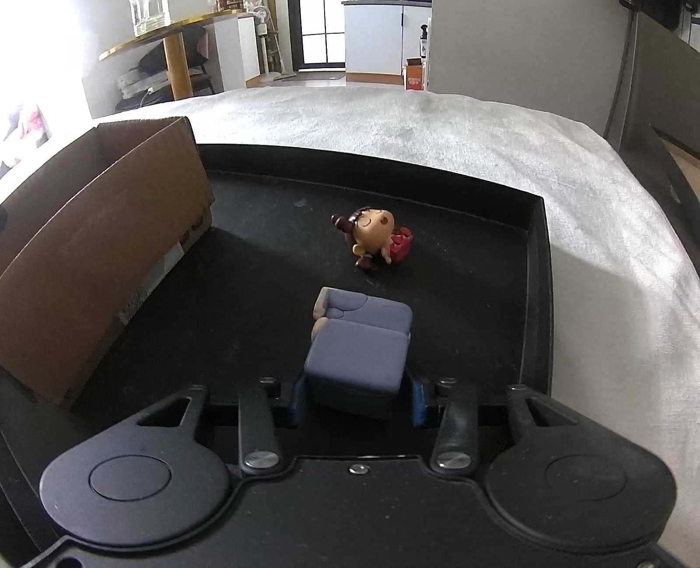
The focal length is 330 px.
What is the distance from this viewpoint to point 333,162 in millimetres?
271

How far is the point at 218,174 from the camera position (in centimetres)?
31.9

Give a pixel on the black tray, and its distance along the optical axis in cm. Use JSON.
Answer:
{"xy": [536, 271], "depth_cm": 19.3}

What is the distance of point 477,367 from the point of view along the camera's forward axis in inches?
6.52

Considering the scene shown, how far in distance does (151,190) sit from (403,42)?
2804 millimetres

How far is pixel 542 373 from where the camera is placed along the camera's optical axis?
5.34 inches

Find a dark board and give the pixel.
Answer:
(648,88)

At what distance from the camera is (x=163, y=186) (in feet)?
0.593

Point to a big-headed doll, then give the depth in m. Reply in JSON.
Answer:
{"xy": [376, 236], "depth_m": 0.202}

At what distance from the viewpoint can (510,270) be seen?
214mm

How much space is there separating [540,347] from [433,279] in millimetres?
85

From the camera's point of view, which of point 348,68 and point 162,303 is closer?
point 162,303

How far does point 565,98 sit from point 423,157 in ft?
4.691

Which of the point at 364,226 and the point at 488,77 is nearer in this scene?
the point at 364,226

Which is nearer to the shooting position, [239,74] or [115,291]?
[115,291]

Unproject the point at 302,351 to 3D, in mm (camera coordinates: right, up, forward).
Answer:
(-31, -37, 175)

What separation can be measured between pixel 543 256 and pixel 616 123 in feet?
5.345

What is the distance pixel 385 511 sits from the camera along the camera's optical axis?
0.044 m

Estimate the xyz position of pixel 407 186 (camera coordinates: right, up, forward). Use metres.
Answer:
(0.040, 0.083, 0.261)

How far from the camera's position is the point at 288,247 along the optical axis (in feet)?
0.764
